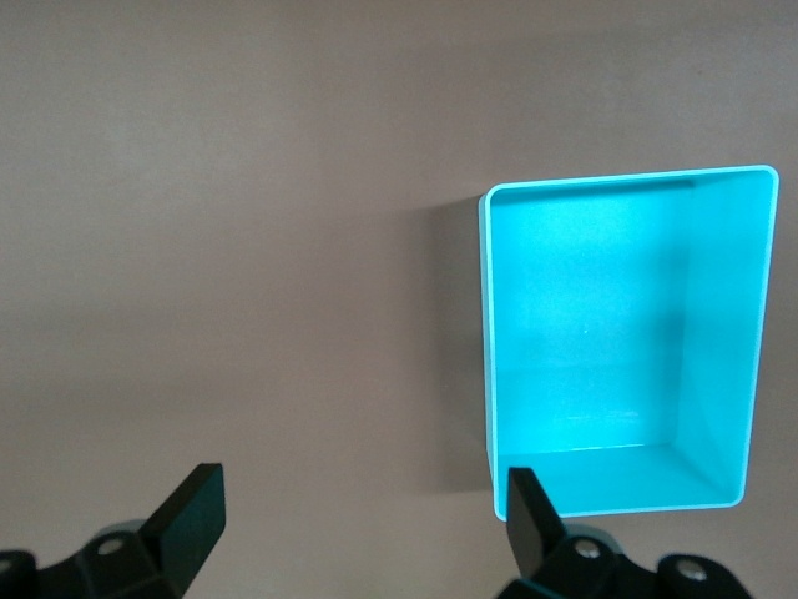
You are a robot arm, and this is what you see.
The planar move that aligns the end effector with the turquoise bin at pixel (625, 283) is 253 mm right and 37 mm up.
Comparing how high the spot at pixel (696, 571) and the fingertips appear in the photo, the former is lower.
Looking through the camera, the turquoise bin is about 515 mm away.
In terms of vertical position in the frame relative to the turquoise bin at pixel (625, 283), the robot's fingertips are further down.
